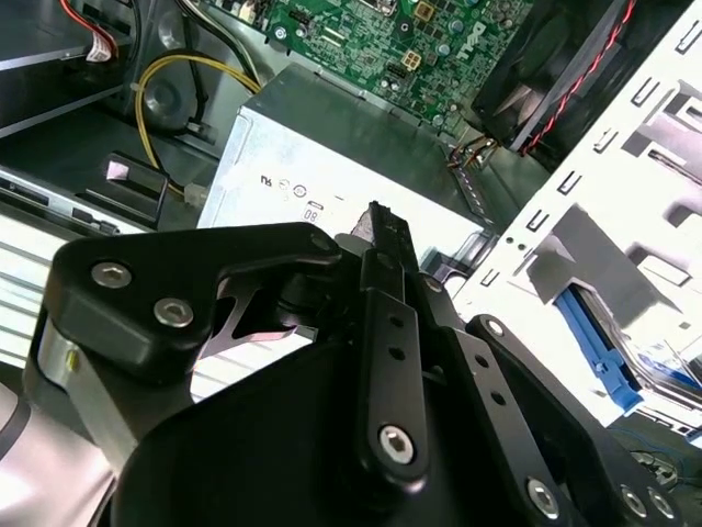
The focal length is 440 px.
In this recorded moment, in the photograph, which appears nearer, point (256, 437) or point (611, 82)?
point (256, 437)

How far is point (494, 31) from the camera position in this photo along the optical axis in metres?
0.299

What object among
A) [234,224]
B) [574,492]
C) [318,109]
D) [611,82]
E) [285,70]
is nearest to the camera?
[574,492]

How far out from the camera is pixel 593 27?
0.585ft

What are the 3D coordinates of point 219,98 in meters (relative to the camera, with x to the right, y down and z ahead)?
(-0.102, -0.128, 0.339)

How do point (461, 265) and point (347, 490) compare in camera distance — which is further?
point (461, 265)

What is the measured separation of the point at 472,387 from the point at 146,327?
5.8 cm

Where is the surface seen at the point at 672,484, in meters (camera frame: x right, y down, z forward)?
(1.471, 1.017, 1.957)

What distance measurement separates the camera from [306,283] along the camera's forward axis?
4.23 inches

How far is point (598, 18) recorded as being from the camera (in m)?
0.179

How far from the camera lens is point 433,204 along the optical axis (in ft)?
0.714

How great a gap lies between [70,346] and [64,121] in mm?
283

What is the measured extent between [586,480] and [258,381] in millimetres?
63

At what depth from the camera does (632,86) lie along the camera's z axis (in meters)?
0.170

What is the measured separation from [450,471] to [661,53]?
17.9 centimetres

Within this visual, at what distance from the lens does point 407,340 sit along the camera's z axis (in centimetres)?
8.7

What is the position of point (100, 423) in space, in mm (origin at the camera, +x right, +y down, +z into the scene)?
(-41, 26, 70)

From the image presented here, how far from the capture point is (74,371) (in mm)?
74

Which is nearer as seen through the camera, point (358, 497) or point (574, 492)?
point (358, 497)

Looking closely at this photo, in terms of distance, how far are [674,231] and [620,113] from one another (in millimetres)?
278

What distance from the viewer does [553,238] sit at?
39.7 cm

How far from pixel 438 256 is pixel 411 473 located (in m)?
0.178

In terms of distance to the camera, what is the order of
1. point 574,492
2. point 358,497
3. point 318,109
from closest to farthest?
point 358,497 < point 574,492 < point 318,109
